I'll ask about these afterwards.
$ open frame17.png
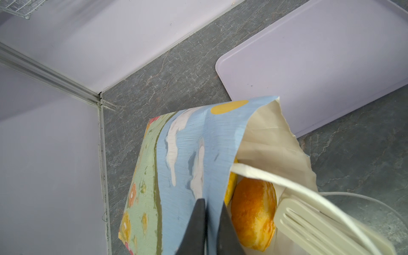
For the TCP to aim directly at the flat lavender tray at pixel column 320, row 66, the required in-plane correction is 25.5 centimeters right and 5.6 centimeters up.
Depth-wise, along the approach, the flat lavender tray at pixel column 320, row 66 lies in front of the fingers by 27.3 centimeters.
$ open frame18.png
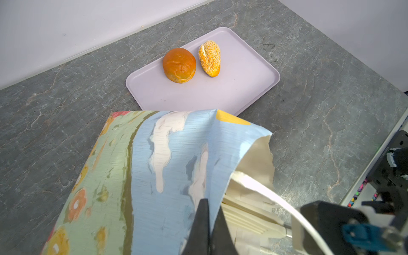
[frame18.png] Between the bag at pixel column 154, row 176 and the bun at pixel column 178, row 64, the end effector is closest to the bag.
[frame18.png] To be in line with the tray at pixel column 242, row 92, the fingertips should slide 10.8 centimeters right.
